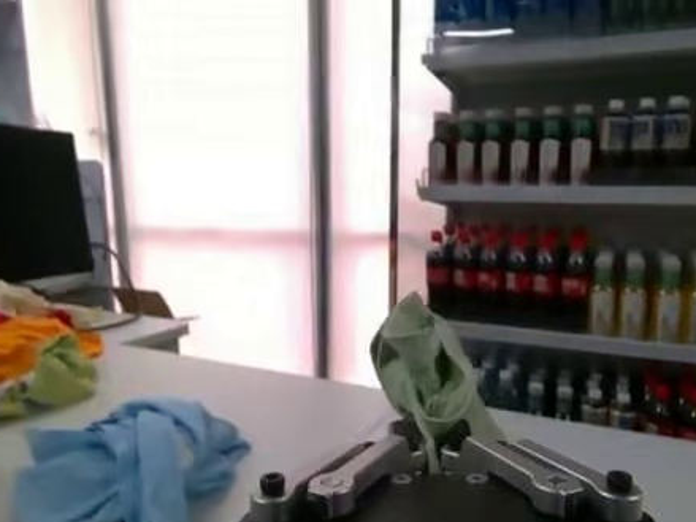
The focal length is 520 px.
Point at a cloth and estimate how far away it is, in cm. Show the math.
Pixel: (95, 487)
Edge pixels: (30, 450), (198, 497)
Size in pixels = sqrt((198 - 30)**2 + (497 - 450)**2) = 174 px
Physical size ~ 16.0 cm
Depth = focal length * physical size / size in pixels = 520 * 16.0 / 174 = 47.8 cm
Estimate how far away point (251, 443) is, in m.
0.574
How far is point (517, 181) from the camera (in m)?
1.312
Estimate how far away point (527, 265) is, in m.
1.310
